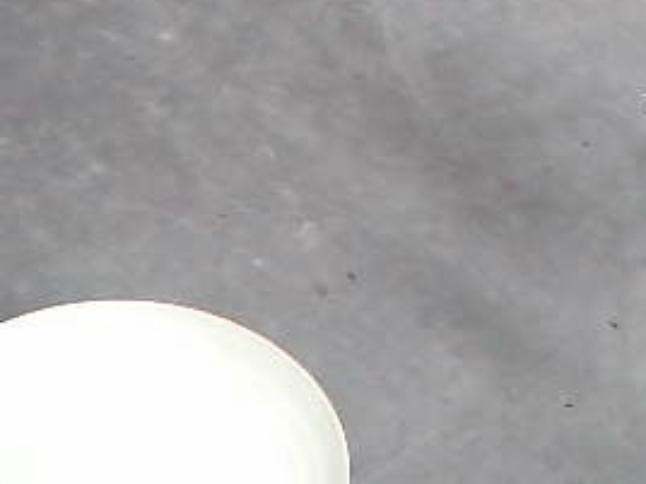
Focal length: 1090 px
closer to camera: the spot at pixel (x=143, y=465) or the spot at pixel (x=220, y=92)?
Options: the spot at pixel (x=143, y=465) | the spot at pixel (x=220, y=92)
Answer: the spot at pixel (x=143, y=465)
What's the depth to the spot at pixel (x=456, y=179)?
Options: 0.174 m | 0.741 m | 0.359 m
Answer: 0.741 m
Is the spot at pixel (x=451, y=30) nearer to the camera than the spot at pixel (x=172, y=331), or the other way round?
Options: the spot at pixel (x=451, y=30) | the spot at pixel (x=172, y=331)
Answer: the spot at pixel (x=172, y=331)
